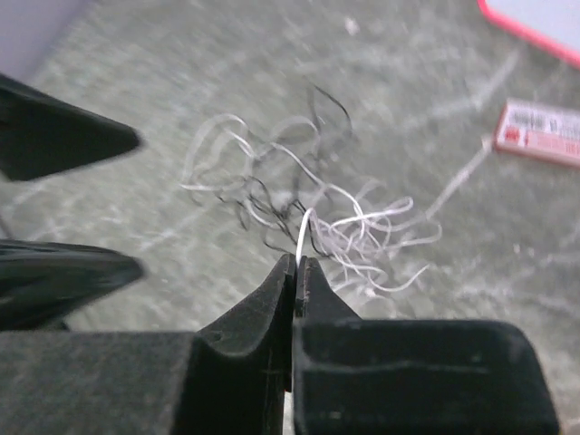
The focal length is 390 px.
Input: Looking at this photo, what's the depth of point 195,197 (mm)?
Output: 412
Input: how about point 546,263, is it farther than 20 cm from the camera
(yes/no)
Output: Yes
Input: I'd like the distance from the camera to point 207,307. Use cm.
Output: 38
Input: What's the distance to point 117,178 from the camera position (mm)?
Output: 454
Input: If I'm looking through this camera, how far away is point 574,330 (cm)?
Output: 27
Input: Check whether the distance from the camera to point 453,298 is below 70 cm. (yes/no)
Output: Yes
